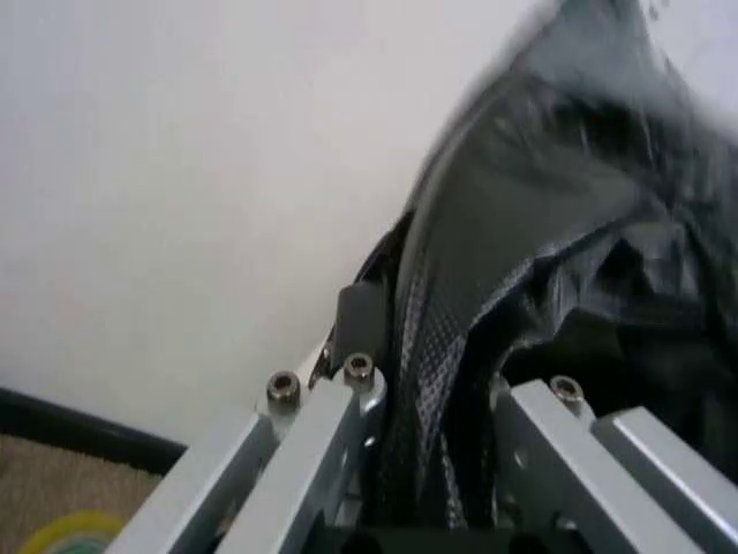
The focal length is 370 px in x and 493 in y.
Looking through the camera, the point at (x=23, y=69) is about 308 millimetres away.
Comparing the point at (x=218, y=82) with the point at (x=114, y=376), the object at greater depth is the point at (x=114, y=376).
The point at (x=275, y=248) sits 404 millimetres from the camera.
The camera depth at the point at (x=182, y=427) is 482 millimetres.
Seen from the camera, the point at (x=34, y=275) lies at a depth of 375 millimetres.
The distance separating the point at (x=114, y=376) and the point at (x=52, y=486) is roughly 118 millimetres.
Relative to the camera, the point at (x=52, y=486) sits at a depth of 433 millimetres.
